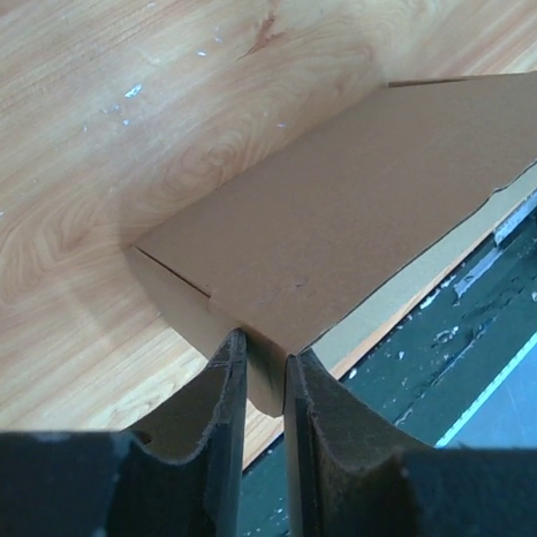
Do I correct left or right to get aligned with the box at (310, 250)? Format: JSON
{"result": "right"}
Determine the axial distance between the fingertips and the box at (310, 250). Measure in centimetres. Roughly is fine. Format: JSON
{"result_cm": 3}
